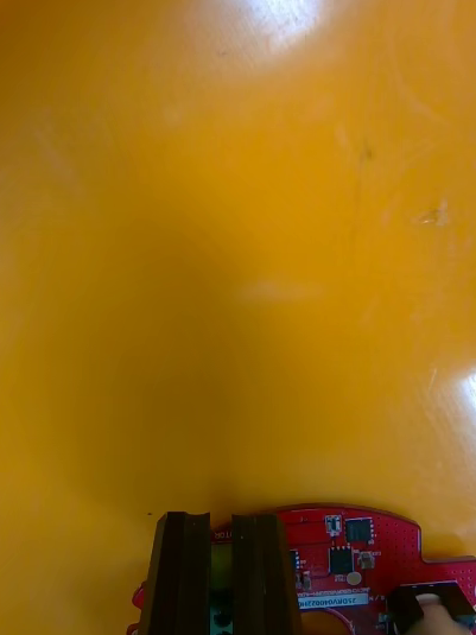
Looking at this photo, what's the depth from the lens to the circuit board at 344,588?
4.3 in.
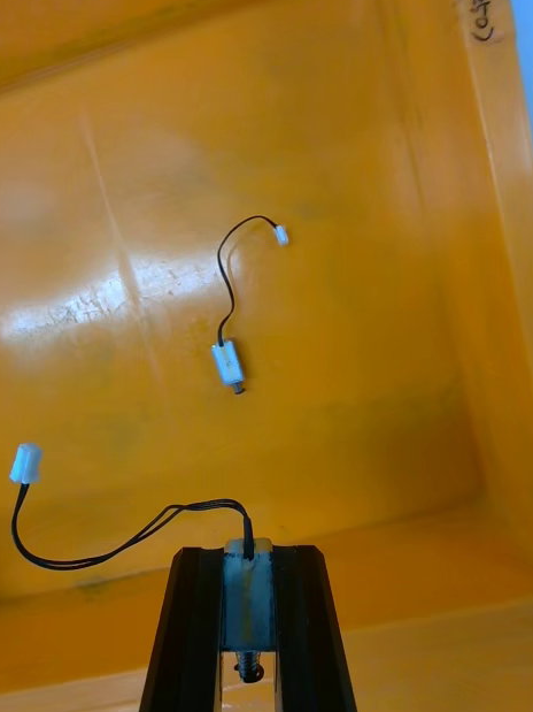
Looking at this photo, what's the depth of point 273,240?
8.8 in.
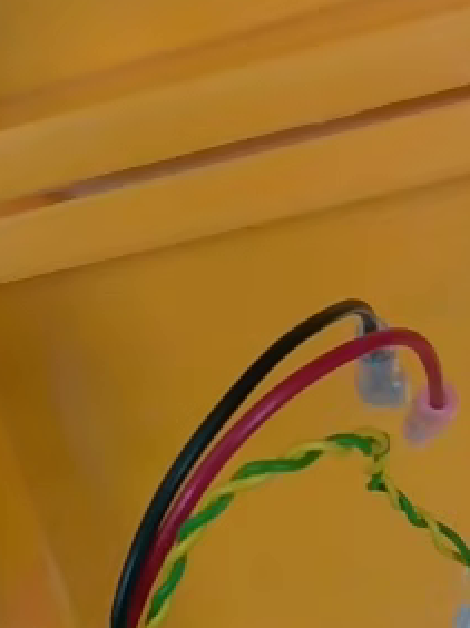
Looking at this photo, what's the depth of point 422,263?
10.4 in.
